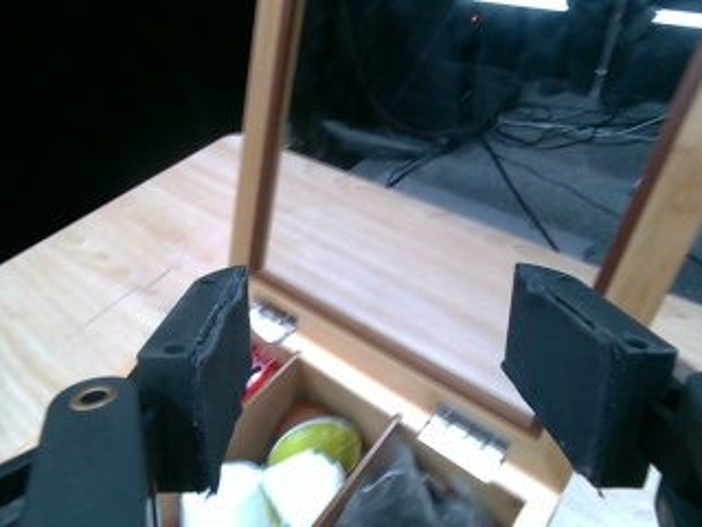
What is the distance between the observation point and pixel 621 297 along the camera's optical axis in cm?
18.5

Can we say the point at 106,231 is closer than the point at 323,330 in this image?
No

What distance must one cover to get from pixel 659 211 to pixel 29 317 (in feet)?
1.544

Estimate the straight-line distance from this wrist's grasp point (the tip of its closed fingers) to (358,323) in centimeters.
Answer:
15.9

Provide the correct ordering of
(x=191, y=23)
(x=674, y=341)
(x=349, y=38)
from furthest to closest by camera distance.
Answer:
(x=191, y=23) > (x=674, y=341) > (x=349, y=38)

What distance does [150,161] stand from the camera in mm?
1344

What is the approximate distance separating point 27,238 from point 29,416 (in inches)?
38.95

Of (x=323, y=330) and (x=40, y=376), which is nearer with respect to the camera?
(x=323, y=330)

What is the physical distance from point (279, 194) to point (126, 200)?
0.322 meters

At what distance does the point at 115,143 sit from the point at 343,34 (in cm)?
118.4

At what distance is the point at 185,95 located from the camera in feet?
4.478

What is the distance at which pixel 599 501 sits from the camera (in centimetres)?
27.6

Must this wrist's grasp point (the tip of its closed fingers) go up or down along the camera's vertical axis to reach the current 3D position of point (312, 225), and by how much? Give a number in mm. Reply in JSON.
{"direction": "up", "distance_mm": 33}

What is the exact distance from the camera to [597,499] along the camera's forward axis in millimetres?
277

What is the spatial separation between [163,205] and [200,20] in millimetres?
1018

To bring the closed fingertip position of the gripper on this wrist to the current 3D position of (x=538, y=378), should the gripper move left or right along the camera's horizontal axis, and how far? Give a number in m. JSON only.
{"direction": "right", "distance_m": 0.029}

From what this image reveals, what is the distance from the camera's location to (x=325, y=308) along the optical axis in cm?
28.2

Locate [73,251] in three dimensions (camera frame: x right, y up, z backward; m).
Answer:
(-0.285, 0.012, -0.479)

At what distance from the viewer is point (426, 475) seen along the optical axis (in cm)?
24.2

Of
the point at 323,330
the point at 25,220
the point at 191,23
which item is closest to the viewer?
the point at 323,330

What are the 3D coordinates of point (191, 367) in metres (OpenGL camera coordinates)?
(-0.023, -0.015, -0.069)

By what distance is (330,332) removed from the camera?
0.274 metres

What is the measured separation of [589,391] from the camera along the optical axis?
0.249 feet

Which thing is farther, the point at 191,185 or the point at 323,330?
the point at 191,185

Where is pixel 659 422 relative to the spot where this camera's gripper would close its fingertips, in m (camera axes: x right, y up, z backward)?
(0.038, -0.014, 0.044)

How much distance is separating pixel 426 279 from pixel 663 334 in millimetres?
209

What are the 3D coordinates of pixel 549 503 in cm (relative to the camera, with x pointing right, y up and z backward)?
(8.7, -10.6, -21.0)
